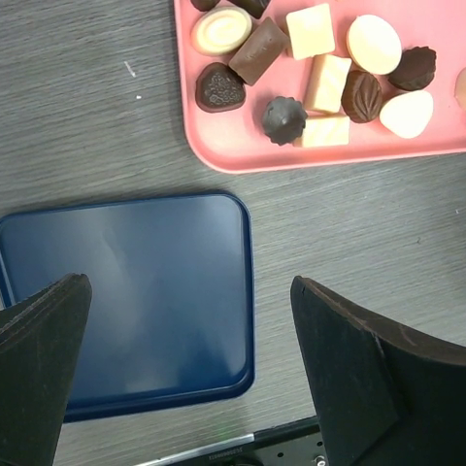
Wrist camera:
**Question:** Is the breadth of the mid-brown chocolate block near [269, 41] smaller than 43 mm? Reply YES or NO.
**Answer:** YES.

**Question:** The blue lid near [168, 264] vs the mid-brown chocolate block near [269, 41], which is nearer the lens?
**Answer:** The mid-brown chocolate block.

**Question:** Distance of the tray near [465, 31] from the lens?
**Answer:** 256 mm.

